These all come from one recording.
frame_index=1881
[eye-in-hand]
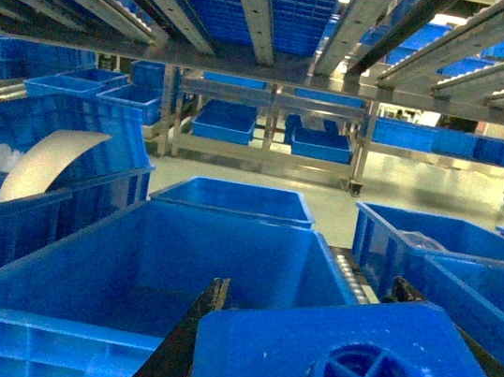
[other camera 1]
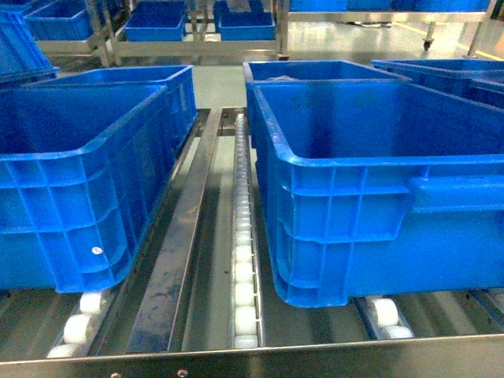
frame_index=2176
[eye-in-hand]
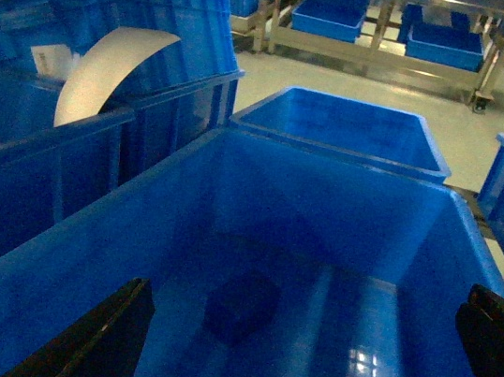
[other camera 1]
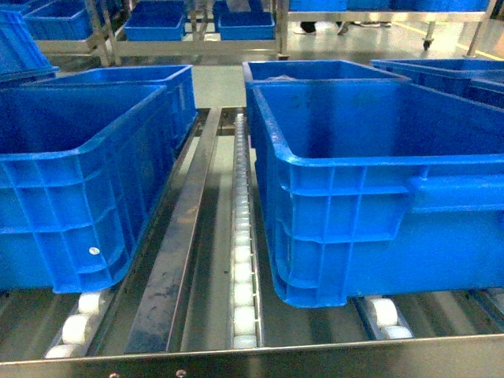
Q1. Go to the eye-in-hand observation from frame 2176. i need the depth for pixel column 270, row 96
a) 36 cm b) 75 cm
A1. b)

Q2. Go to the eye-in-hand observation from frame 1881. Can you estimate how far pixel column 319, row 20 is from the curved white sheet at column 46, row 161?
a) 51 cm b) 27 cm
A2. a)

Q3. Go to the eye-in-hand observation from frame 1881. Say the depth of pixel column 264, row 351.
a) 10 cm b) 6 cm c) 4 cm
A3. b)

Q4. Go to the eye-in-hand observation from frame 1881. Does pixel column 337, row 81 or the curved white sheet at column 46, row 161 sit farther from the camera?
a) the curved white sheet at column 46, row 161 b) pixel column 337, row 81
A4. b)

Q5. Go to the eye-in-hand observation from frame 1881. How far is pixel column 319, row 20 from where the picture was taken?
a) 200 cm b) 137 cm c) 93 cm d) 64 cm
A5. d)

